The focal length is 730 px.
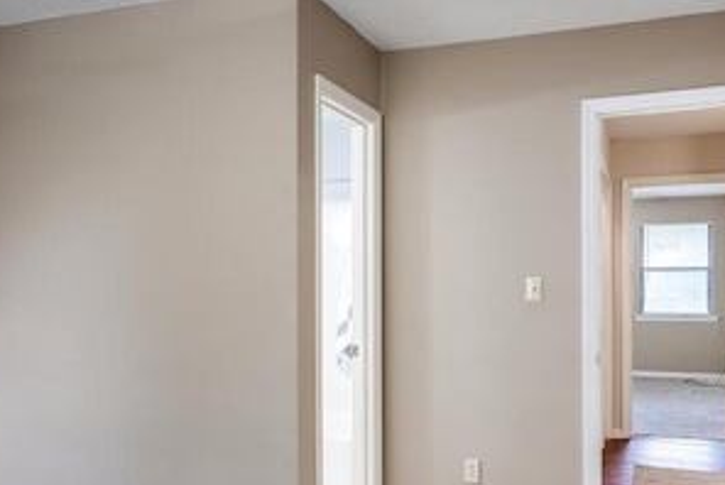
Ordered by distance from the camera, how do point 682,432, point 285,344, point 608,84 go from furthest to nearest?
point 682,432
point 608,84
point 285,344

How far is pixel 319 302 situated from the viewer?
3.07 metres

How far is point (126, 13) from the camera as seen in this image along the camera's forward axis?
324cm

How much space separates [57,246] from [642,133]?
4.27 metres

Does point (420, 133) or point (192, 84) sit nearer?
point (192, 84)

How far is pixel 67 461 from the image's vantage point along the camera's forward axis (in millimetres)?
3238

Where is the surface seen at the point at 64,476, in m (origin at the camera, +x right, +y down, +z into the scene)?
(-1.36, 1.07, 3.24)

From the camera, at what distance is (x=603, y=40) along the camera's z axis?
11.2 feet

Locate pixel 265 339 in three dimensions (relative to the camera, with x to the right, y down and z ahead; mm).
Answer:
(-390, 394, 2901)

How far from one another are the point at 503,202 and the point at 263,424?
60.9 inches

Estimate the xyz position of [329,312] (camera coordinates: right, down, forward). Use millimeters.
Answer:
(-213, 455, 4623)

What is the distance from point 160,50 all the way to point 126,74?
0.66ft

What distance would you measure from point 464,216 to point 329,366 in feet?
4.78

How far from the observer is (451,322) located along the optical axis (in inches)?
140

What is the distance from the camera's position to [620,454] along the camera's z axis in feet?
17.3

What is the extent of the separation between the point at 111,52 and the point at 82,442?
1.75 meters

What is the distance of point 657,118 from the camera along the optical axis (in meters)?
5.01

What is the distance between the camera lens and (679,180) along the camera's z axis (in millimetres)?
5742

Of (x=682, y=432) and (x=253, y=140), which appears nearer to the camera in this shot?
(x=253, y=140)

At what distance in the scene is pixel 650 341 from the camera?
9.53 meters

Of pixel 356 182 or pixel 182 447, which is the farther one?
pixel 356 182

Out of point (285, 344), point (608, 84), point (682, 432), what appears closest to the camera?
point (285, 344)

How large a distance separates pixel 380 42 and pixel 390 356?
156cm
